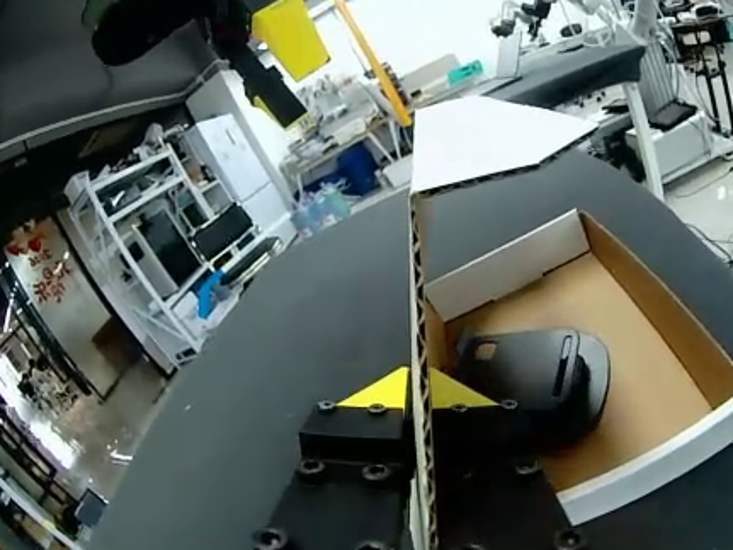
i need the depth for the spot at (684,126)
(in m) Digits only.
1.047
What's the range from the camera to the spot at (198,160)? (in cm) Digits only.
373.3
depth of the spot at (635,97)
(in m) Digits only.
0.991
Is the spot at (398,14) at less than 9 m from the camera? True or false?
true
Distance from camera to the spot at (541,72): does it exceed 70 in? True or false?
false
